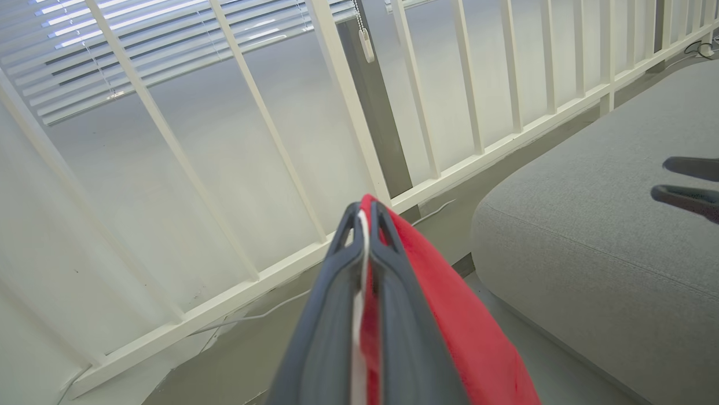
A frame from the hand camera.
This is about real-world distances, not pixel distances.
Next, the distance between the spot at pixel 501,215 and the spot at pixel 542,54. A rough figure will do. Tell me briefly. Looks like 89 centimeters.
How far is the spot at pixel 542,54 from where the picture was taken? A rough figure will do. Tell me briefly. Its depth is about 105 centimeters.
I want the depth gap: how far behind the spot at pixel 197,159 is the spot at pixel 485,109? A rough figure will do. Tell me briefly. The spot at pixel 485,109 is farther by 37 centimeters.
